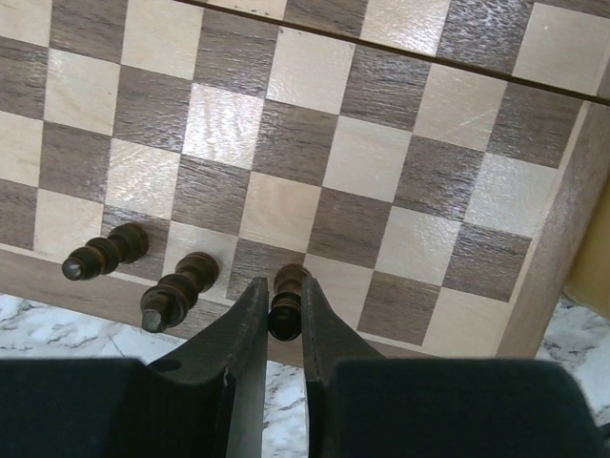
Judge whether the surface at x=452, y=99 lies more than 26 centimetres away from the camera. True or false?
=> False.
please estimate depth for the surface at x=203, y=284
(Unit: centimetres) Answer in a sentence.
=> From the viewpoint of this photo, the surface at x=203, y=284 is 17.0 centimetres away.
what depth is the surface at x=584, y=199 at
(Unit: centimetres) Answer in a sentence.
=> The camera sees the surface at x=584, y=199 at a depth of 16.8 centimetres.
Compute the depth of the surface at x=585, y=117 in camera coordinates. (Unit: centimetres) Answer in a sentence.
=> The surface at x=585, y=117 is at a depth of 16.2 centimetres.
